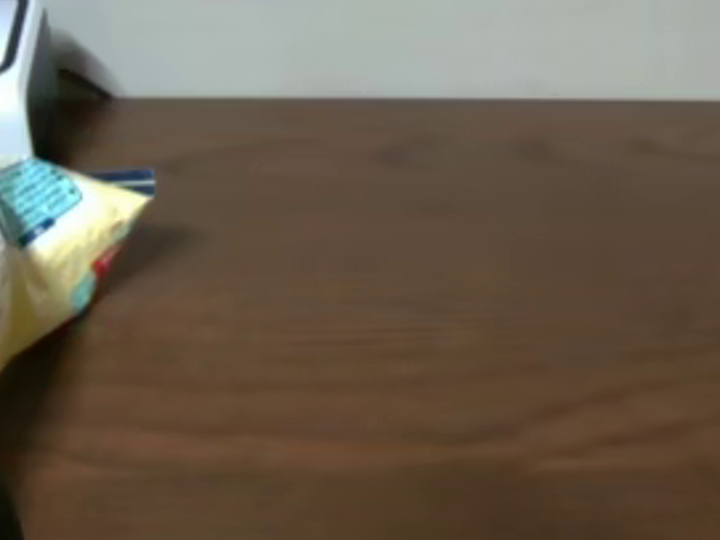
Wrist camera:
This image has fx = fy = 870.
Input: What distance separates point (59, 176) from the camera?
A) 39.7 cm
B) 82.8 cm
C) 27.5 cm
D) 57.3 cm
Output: A) 39.7 cm
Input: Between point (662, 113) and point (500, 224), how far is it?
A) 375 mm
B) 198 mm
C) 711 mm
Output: B) 198 mm
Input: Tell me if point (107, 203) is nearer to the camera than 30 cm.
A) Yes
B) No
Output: B) No
